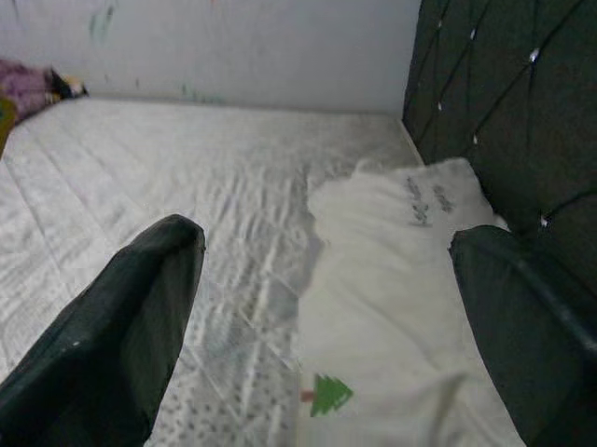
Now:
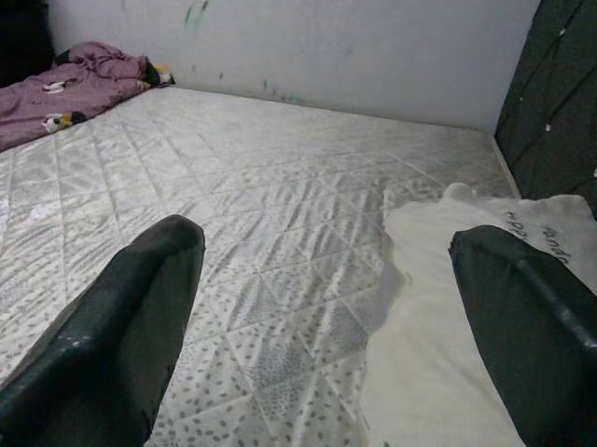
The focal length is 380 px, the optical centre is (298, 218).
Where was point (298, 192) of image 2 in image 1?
[227, 186]
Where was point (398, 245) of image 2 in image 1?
[319, 218]
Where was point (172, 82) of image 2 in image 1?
[84, 93]
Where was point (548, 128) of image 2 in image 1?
[439, 106]
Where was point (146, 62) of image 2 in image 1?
[53, 75]
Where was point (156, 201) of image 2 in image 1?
[83, 211]
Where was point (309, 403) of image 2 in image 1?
[254, 367]
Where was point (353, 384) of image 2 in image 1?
[292, 345]
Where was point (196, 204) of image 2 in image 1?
[126, 209]
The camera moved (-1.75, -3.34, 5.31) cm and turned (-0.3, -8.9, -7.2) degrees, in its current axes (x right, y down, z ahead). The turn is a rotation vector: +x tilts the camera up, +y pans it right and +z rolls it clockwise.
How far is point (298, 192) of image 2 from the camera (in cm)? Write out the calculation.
In image 1: (227, 186)
Lens distortion: small
With the camera's turn undone = (227, 186) rotated by (0.3, 8.9, 7.2) degrees = (291, 180)
Parallax in y = 180 - 192 = -12 px
Pixels from centre = 180 - 218 = -38 px
Depth = (focal length * move down - pixels from centre * move ahead) / parallax = (380 * (-3.34) - (-38) * 5.31) / (-12) = (-1269.2 - (-201.78)) / (-12) = -1067.42 / (-12) = 89.0 cm
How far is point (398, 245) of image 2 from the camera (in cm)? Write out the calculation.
In image 1: (319, 218)
Lens distortion: small
With the camera's turn undone = (319, 218) rotated by (0.3, 8.9, 7.2) degrees = (379, 222)
Parallax in y = 222 - 245 = -23 px
Pixels from centre = 222 - 218 = 4 px
Depth = (focal length * move down - pixels from centre * move ahead) / parallax = (380 * (-3.34) - 4 * 5.31) / (-23) = (-1269.2 - 21.24) / (-23) = -1290.44 / (-23) = 56.1 cm
